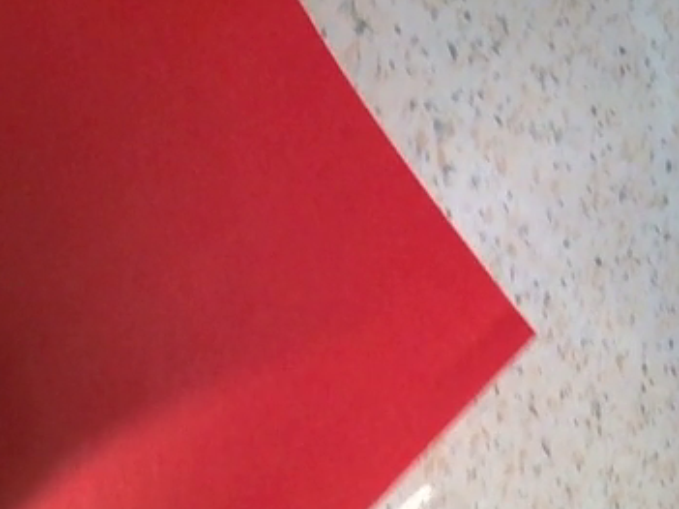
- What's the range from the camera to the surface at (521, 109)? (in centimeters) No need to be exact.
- ~18cm
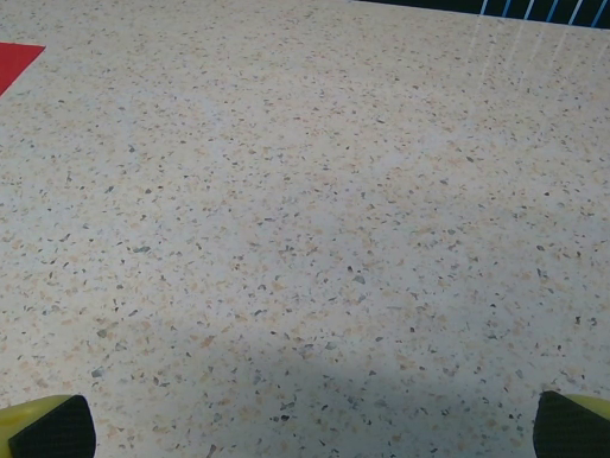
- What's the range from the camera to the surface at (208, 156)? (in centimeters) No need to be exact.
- ~26cm
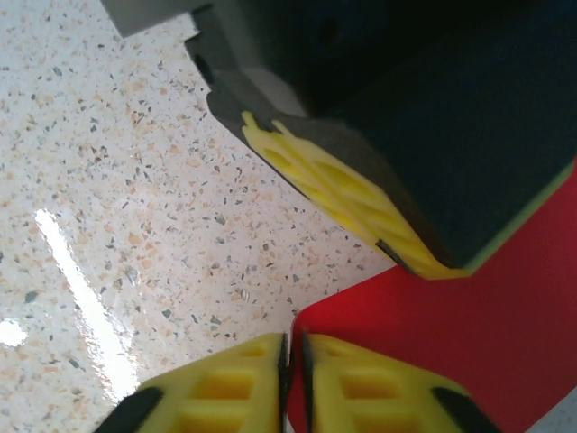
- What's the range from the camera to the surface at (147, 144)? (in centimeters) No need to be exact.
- ~14cm
